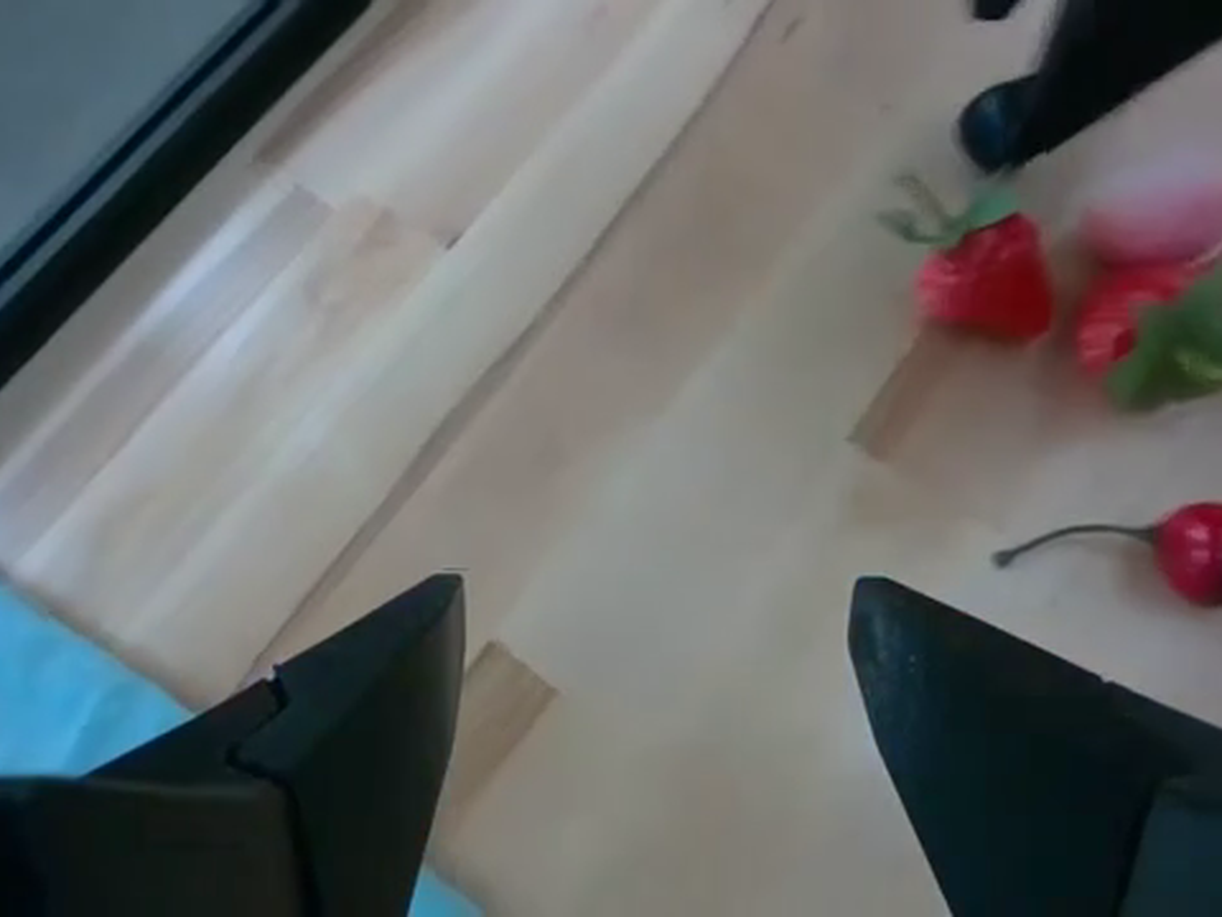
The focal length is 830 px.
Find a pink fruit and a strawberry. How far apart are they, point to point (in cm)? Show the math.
Pink fruit: pixel (1164, 212), depth ≈ 19.8 cm
Strawberry: pixel (981, 276), depth ≈ 20.1 cm
Offset in the image plane ≈ 4.6 cm
Depth offset = 20.1 − 19.8 = 0.3 cm
Total distance = √(offset in the image plane² + depth offset²) = √(4.6² + 0.3²) = 4.6 cm
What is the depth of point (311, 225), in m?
0.271
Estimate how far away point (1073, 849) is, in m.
0.065
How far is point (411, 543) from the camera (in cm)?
22.7
